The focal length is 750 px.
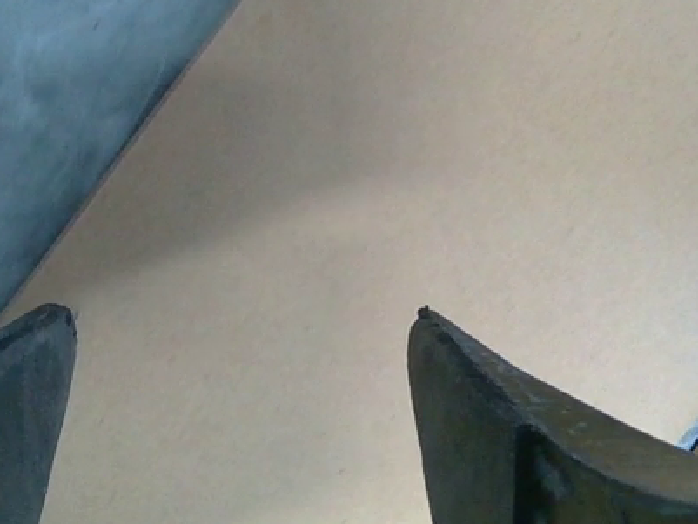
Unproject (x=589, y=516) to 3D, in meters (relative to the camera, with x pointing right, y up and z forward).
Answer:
(0.021, -0.022, 0.070)

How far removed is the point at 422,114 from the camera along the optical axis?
192 mm

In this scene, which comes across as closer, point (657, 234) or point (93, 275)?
point (93, 275)

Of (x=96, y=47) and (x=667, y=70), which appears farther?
(x=667, y=70)

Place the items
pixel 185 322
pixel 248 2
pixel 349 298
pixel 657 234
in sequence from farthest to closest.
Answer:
pixel 657 234, pixel 349 298, pixel 185 322, pixel 248 2

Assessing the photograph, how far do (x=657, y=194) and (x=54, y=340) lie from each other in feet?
0.678

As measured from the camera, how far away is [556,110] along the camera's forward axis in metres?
0.218

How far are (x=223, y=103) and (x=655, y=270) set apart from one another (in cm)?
18.9

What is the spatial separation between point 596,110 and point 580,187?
24 millimetres

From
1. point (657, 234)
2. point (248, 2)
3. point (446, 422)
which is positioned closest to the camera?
point (446, 422)

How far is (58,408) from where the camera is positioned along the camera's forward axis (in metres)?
0.136

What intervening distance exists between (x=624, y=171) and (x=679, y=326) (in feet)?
0.313

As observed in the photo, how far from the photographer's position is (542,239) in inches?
9.45

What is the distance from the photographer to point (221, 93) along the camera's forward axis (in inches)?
6.15

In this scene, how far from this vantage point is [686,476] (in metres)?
0.074

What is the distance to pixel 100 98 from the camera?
0.146 m

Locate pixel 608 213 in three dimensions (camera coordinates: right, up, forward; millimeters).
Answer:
(83, 16, 252)

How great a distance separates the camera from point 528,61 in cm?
20.4

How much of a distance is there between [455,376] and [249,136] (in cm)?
7.8

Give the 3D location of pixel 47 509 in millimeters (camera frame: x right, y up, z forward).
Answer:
(-75, -61, 182)

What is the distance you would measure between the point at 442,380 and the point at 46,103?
0.298 ft

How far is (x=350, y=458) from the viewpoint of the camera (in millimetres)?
237

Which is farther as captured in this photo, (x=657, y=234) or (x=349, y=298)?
(x=657, y=234)
